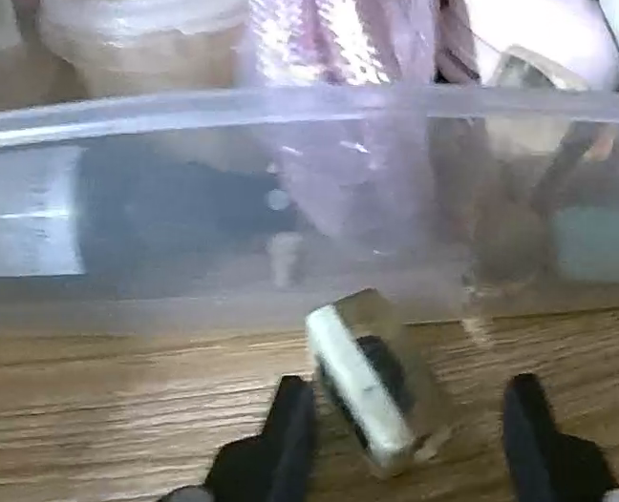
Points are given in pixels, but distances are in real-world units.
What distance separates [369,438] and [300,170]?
0.052 metres

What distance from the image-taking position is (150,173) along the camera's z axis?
0.308 feet

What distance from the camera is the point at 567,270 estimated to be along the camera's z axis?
12.9cm

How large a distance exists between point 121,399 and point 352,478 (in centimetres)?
5.7

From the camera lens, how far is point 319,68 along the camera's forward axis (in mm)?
96

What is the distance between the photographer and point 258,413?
5.20 inches

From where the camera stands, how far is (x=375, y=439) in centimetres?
10.6

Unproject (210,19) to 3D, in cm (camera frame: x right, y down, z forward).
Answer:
(-2.2, -4.7, 11.4)

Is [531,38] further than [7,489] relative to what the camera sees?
Yes

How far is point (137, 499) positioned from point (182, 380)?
0.031 m

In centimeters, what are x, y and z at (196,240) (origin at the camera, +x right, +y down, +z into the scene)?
(-2.2, -0.2, 11.4)

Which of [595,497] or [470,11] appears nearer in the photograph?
[595,497]

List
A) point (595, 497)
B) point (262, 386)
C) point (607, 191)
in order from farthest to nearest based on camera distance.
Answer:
point (262, 386) > point (607, 191) > point (595, 497)

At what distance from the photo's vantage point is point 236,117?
8.2 cm

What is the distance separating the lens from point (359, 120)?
83 millimetres

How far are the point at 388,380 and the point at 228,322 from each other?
4.7 cm

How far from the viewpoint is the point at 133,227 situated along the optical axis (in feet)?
0.356

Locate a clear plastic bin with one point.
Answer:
[336,122]
